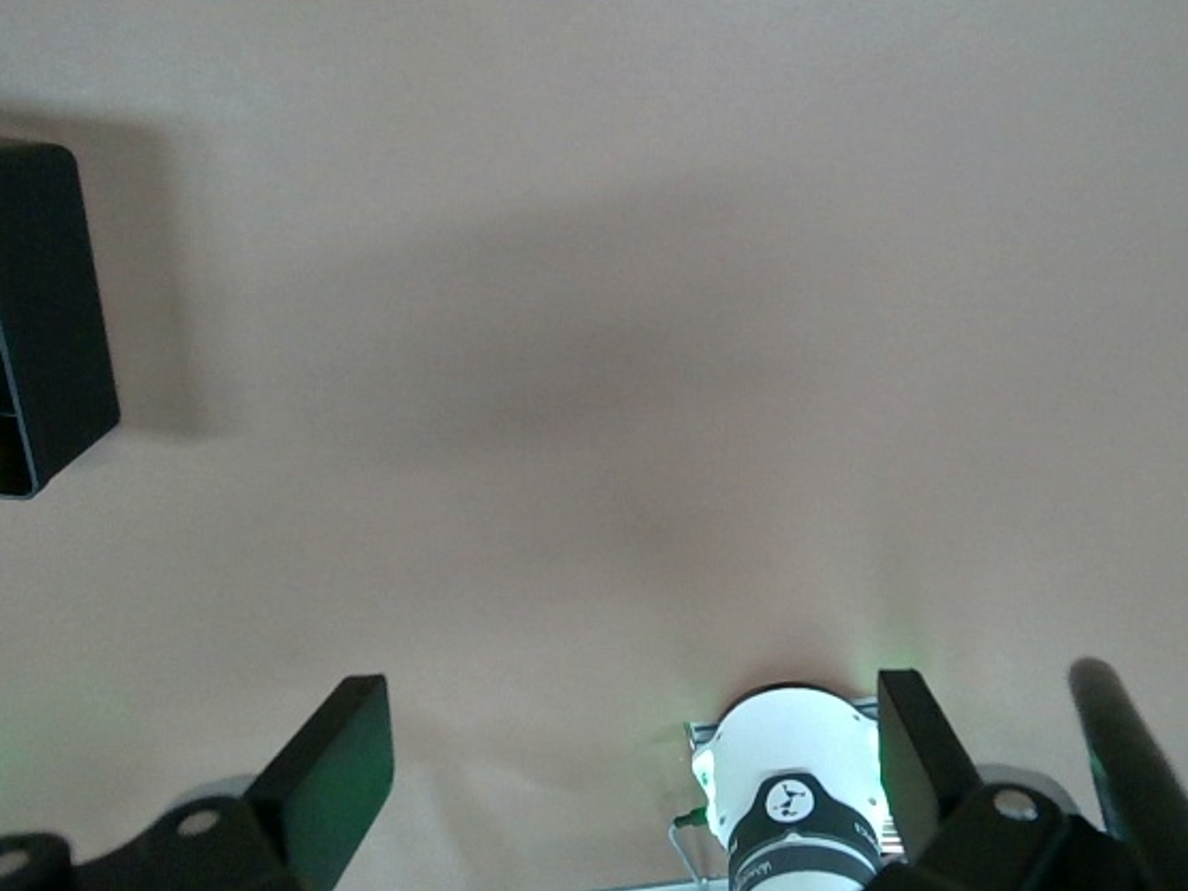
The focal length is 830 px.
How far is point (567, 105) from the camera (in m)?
0.563
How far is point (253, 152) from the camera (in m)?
0.585
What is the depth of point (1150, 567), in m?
0.678
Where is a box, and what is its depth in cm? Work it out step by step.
Position in the image: (48, 317)
Edge pixels: (60, 146), (60, 471)
Size in the image = 471 − 146 = 325 px
Actual size ≈ 22.9 cm
Depth = focal length × actual size ÷ size in the image = 830 × 22.9 ÷ 325 = 58.5 cm
